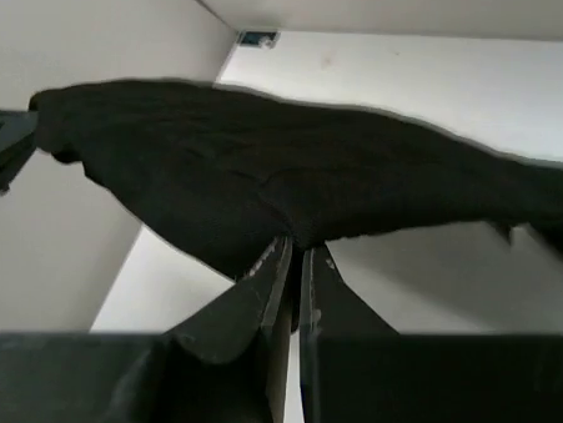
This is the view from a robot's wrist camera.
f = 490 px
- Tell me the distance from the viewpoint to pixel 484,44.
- About 58.7 cm
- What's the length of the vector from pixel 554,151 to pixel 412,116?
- About 18.9 cm
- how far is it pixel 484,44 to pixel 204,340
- About 62.1 cm
